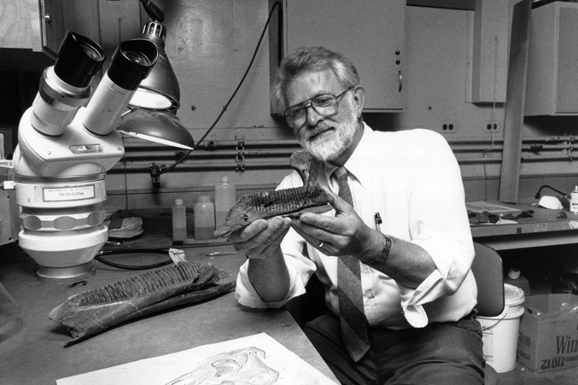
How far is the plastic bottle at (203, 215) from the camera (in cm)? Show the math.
Opposite edges: (203, 195), (205, 240)
Physical span: about 21.3 cm
Span in pixels = sqrt((205 - 203)^2 + (240 - 195)^2) = 45 px
Focal length: about 440 px
Depth = focal length * physical span / span in pixels = 440 * 21.3 / 45 = 208.3 cm
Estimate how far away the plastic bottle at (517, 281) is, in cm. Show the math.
Opposite edges: (504, 274), (530, 290)
Physical span: about 18.4 cm
Span in pixels = sqrt((530 - 504)^2 + (290 - 274)^2) = 31 px
Depth = focal length * physical span / span in pixels = 440 * 18.4 / 31 = 261.2 cm
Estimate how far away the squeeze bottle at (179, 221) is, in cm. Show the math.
Opposite edges: (178, 198), (179, 243)
Physical span: about 20.5 cm
Span in pixels = sqrt((179 - 178)^2 + (243 - 198)^2) = 45 px
Depth = focal length * physical span / span in pixels = 440 * 20.5 / 45 = 200.4 cm
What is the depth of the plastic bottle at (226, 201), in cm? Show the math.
Opposite edges: (222, 176), (222, 223)
Physical span: about 23.2 cm
Span in pixels = 223 - 176 = 47 px
Depth = focal length * physical span / span in pixels = 440 * 23.2 / 47 = 217.2 cm
